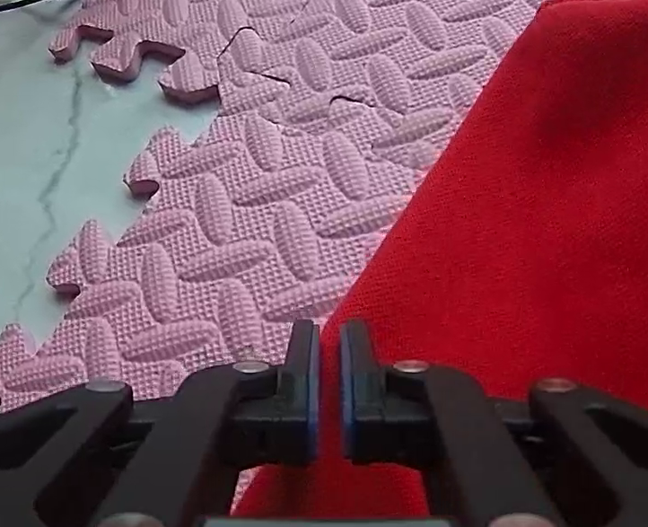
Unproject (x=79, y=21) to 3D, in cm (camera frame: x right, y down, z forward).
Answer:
(-14.4, -13.9, 35.4)

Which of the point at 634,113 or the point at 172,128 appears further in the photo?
the point at 172,128

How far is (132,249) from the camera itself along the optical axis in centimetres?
26.1

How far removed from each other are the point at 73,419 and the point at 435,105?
214 millimetres

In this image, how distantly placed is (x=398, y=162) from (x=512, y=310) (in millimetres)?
103

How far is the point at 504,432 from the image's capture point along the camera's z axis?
0.265 ft

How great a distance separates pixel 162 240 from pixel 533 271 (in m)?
0.152

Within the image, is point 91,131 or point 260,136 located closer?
point 260,136

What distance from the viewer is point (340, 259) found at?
0.778 ft

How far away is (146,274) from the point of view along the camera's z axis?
0.826ft

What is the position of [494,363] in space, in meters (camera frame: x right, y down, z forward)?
(0.042, 0.025, 0.159)

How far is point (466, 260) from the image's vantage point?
17.2cm

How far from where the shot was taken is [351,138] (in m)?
0.263

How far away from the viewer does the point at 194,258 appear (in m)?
0.251

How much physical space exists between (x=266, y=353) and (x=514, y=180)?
10.0cm

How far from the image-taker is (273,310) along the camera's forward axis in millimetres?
233

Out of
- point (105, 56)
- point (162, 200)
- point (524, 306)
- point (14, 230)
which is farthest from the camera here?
point (105, 56)

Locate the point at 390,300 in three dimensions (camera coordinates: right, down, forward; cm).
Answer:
(1.7, 1.0, 17.2)

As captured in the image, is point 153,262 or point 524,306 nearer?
point 524,306

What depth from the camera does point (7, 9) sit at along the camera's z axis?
368 mm

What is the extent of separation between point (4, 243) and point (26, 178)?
0.126 feet

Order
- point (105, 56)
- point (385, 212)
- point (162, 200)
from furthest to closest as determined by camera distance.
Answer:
point (105, 56), point (162, 200), point (385, 212)

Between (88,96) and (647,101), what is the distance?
0.892 feet
